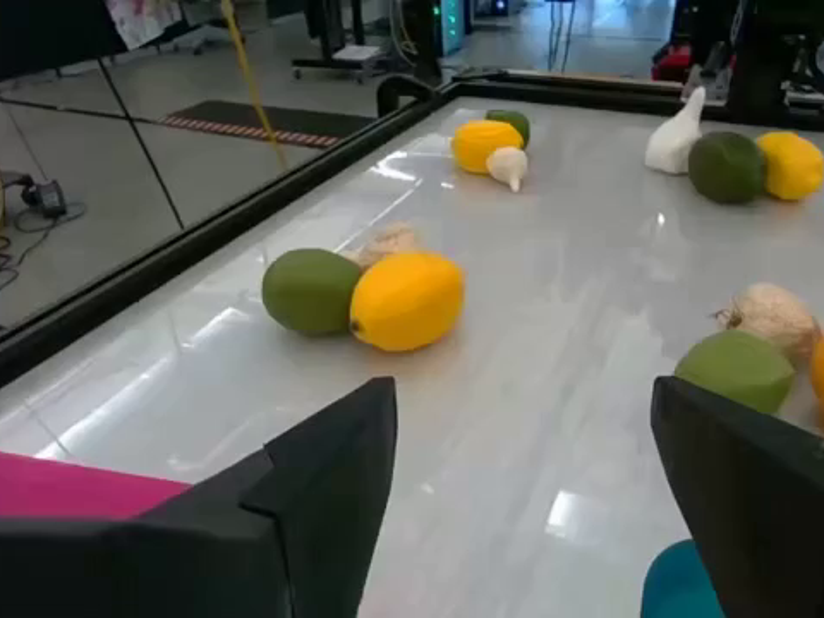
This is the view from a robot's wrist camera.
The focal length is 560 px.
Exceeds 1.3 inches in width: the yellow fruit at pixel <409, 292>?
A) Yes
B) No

A) Yes

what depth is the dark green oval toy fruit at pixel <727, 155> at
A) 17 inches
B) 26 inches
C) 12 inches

A) 17 inches

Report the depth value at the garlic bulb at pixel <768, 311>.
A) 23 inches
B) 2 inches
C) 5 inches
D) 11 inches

D) 11 inches

